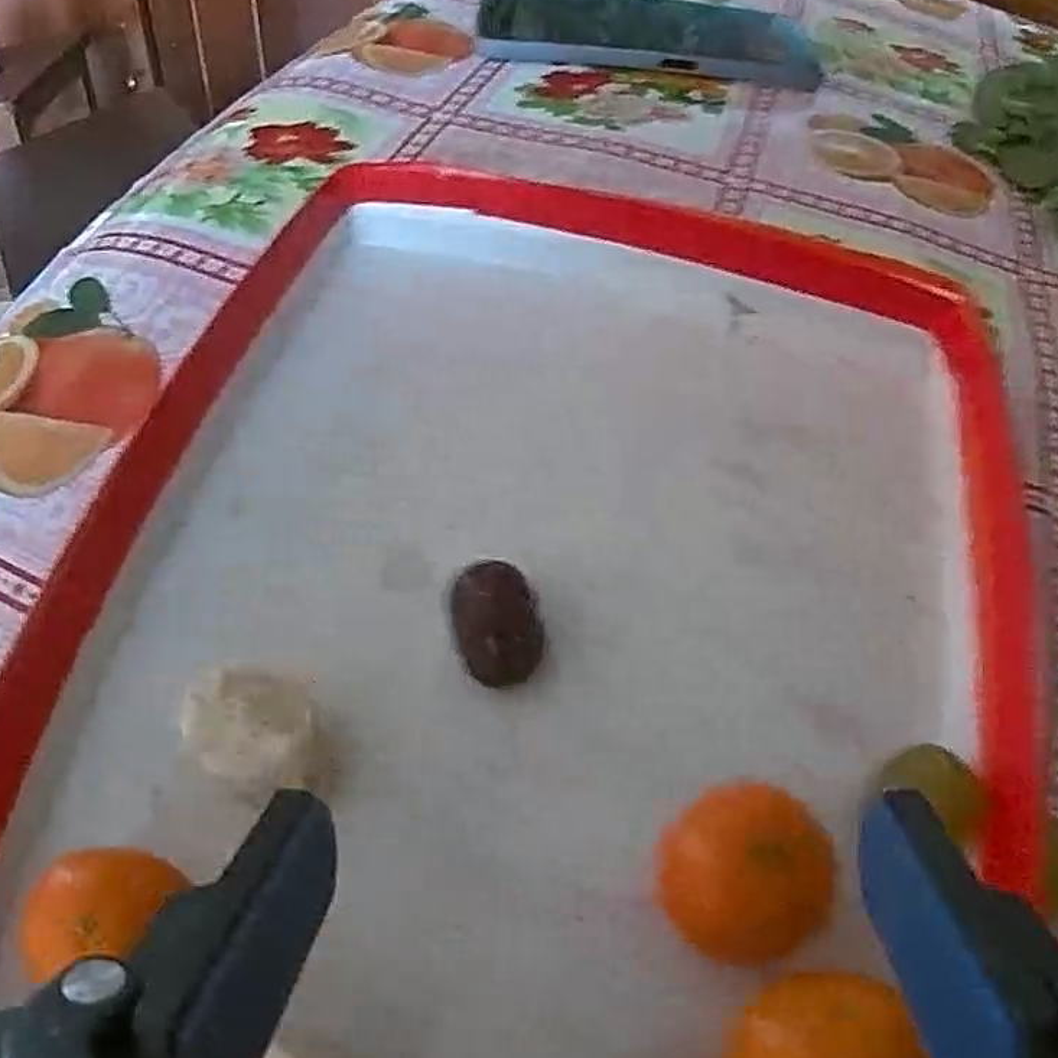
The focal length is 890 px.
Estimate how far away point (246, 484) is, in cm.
21.1
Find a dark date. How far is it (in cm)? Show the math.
Location: (500, 625)
Edges: (482, 561), (511, 690)
Size in the image = √((511 − 482)² + (690 − 561)²) = 132 px
Actual size ≈ 2.8 cm
Depth = focal length × actual size ÷ size in the image = 890 × 2.8 ÷ 132 = 18.9 cm
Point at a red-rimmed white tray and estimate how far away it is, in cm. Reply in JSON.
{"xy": [983, 384], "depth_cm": 22.2}
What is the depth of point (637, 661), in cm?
19.4
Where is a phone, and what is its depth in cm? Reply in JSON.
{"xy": [651, 38], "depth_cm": 36.4}
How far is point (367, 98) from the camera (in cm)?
32.1
